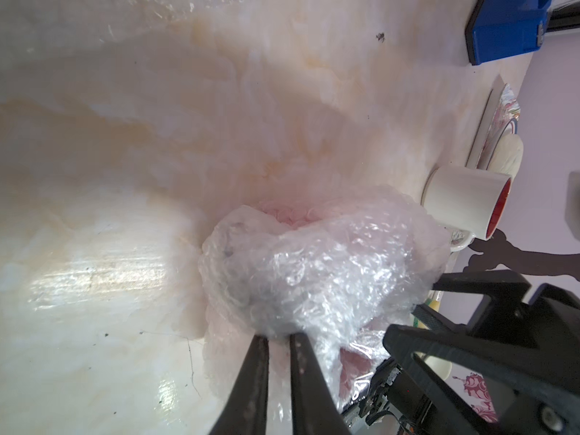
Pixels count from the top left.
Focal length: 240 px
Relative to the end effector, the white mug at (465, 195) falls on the right.
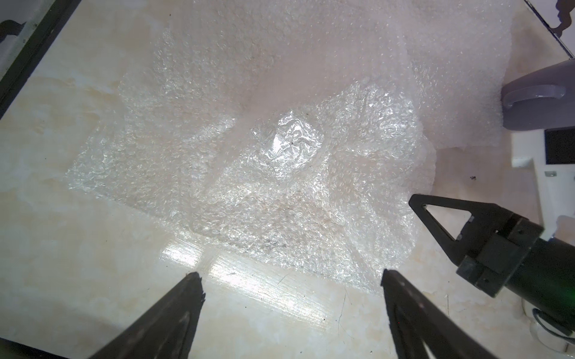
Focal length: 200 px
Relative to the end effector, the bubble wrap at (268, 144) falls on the left.
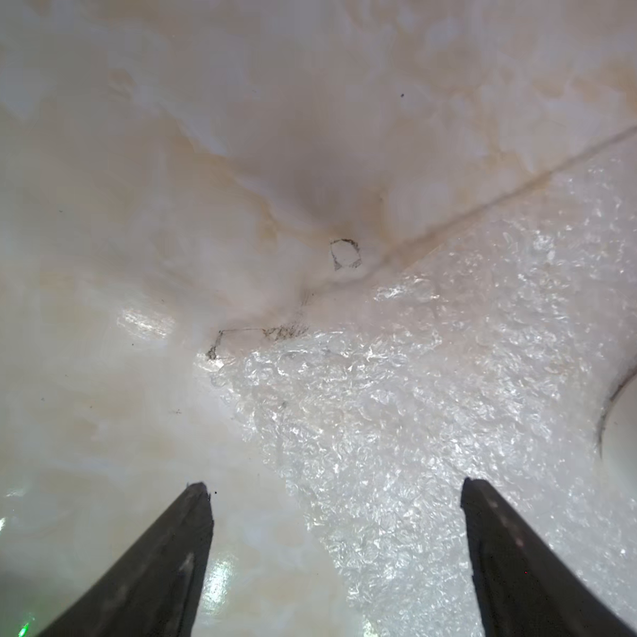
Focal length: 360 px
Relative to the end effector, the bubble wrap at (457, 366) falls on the right.
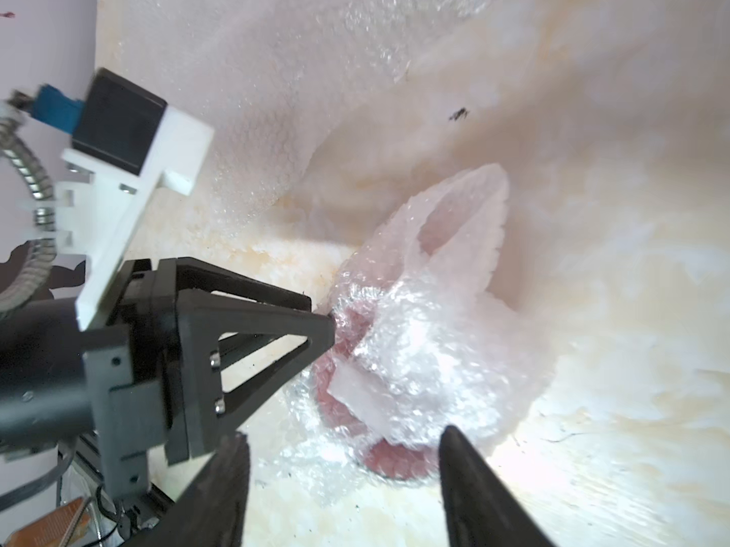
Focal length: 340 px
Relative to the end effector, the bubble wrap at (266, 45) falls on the left.
